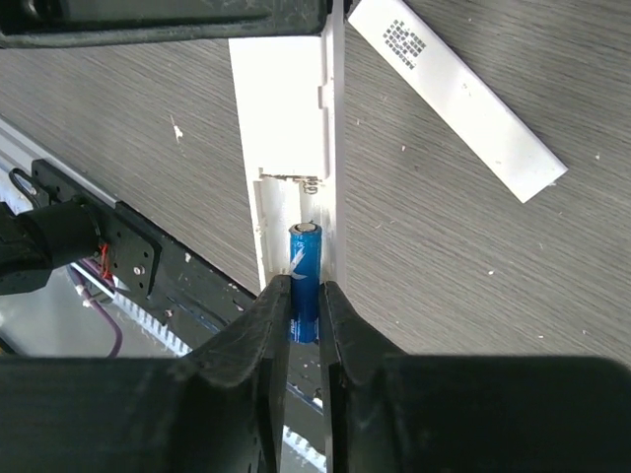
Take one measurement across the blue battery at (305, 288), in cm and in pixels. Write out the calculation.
Actual size ≈ 4.0 cm
Edge pixels: (305, 223), (305, 342)
Apparent size = 342 - 223 = 119 px
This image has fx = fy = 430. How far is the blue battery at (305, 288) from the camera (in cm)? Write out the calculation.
Distance = focal length * actual size / apparent size = 430 * 4.0 / 119 = 14.5 cm
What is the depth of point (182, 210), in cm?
38.9
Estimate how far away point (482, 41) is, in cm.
22.9
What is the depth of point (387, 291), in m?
0.307
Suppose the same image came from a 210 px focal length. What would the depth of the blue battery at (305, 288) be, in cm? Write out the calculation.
Distance = focal length * actual size / apparent size = 210 * 4.0 / 119 = 7.1 cm
